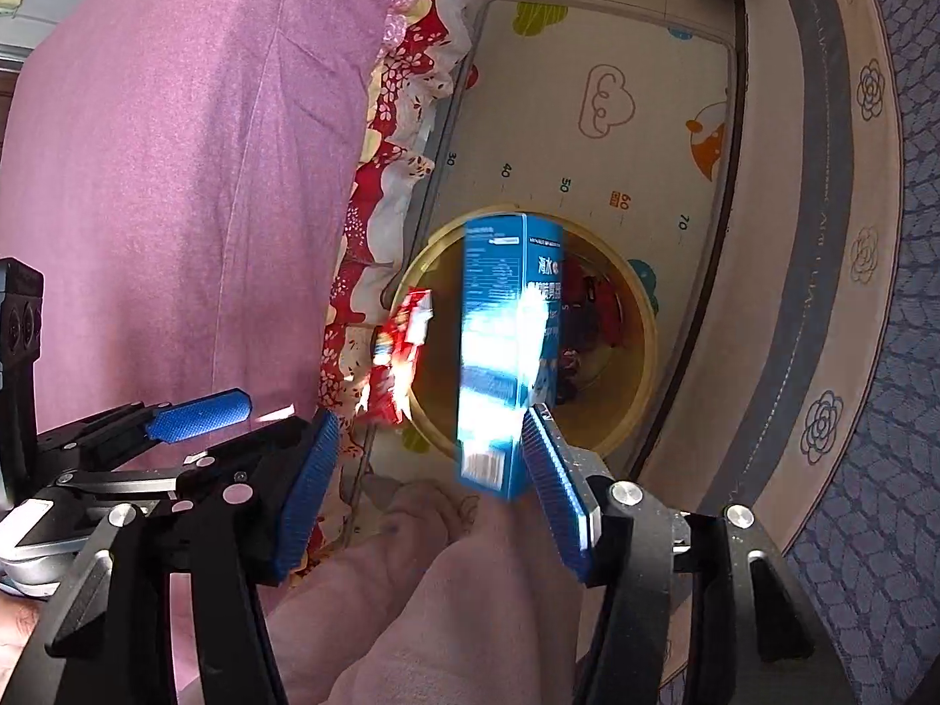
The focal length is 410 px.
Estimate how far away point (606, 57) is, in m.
0.542
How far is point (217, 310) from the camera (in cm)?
31.6
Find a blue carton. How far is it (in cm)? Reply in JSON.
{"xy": [513, 253], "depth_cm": 24.5}
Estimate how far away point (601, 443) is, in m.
0.364
